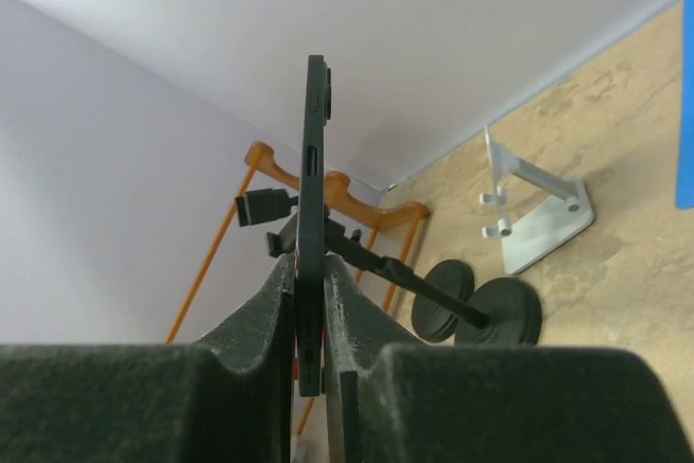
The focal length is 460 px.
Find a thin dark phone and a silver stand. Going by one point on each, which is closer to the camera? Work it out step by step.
Thin dark phone: at (311, 203), depth ~ 13.7 cm
Silver stand: at (558, 219), depth ~ 45.7 cm
Depths: 13.7 < 45.7
Closer: thin dark phone
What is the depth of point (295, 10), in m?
0.677
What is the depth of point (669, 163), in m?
0.377
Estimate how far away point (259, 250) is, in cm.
93.9
